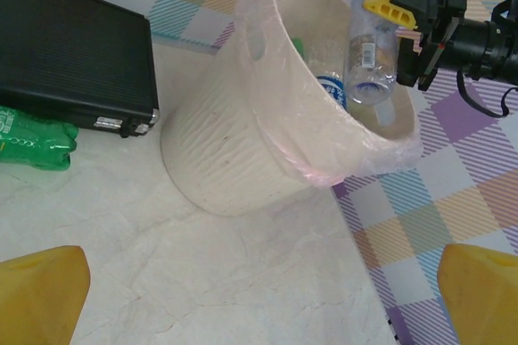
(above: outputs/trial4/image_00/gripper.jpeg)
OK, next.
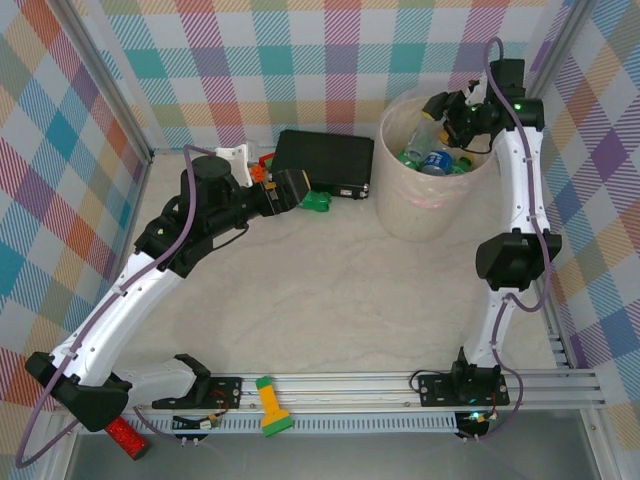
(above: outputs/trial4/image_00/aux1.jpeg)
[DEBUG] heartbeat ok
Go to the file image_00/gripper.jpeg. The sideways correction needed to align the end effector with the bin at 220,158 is 5.0 cm to the left.
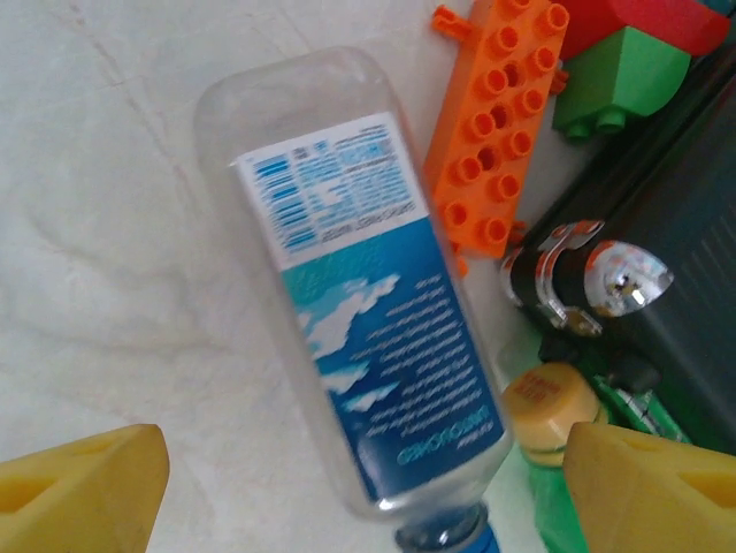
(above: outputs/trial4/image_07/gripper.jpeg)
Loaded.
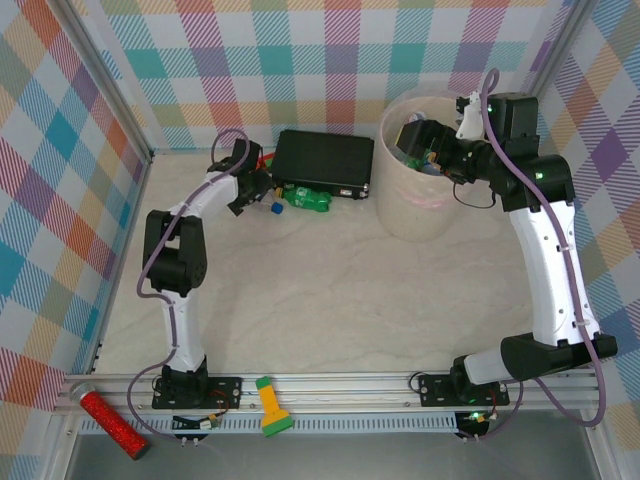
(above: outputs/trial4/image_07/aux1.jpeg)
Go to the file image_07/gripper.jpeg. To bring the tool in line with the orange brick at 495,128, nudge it right.
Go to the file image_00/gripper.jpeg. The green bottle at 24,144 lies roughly 37.9 cm from the fingertips.
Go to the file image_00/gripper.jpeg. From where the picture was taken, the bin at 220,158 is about 44.6 cm away.
